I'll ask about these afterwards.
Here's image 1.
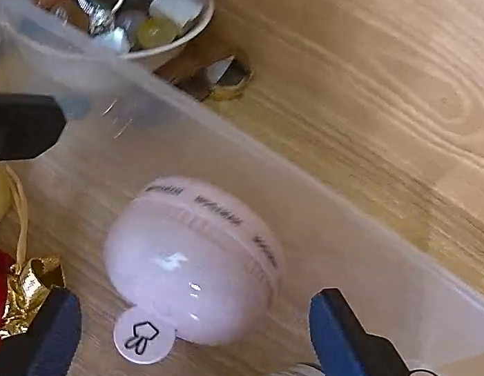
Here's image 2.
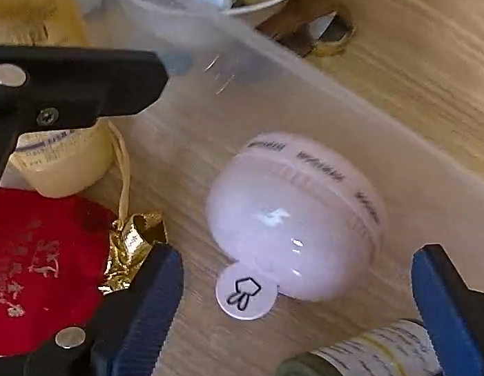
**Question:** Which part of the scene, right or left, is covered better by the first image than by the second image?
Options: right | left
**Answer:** right

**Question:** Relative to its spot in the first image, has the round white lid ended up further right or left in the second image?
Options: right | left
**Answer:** right

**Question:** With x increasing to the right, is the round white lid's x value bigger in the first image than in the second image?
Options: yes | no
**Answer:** no

